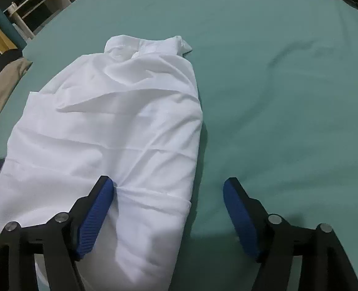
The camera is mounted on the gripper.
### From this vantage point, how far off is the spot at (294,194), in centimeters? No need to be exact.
10 centimeters.

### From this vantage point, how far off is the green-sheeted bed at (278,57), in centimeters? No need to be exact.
15 centimeters.

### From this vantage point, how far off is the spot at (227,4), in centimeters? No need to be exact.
23 centimeters.

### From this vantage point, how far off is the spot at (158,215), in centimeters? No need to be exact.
10 centimeters.

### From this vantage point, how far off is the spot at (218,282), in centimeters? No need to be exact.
9 centimeters.

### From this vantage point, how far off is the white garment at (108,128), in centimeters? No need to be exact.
13 centimeters.

